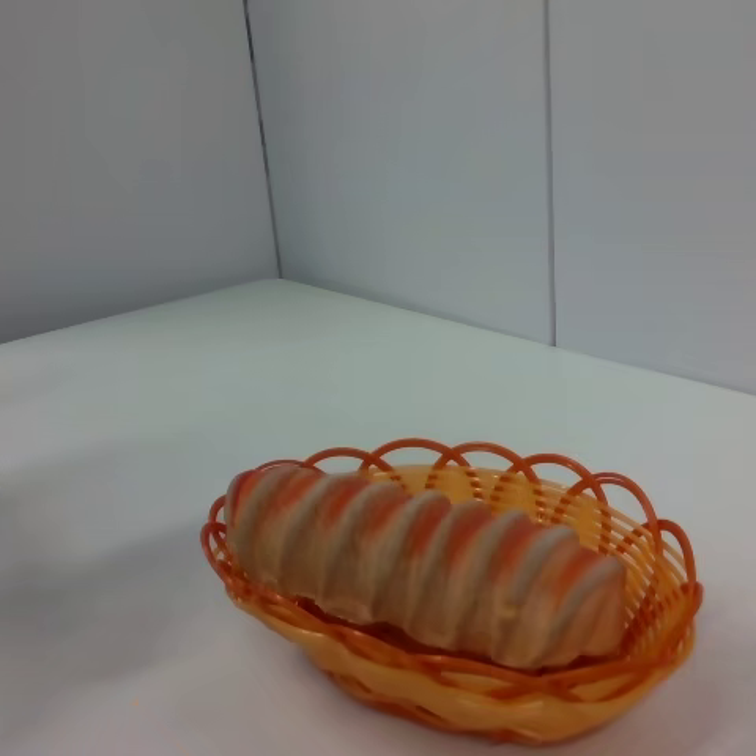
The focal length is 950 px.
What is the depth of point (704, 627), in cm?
35.6
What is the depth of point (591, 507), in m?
0.36
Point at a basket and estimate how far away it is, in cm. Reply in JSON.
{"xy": [454, 693], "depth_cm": 29.4}
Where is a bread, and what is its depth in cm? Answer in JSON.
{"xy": [503, 589], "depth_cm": 29.9}
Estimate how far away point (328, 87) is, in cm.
82.4
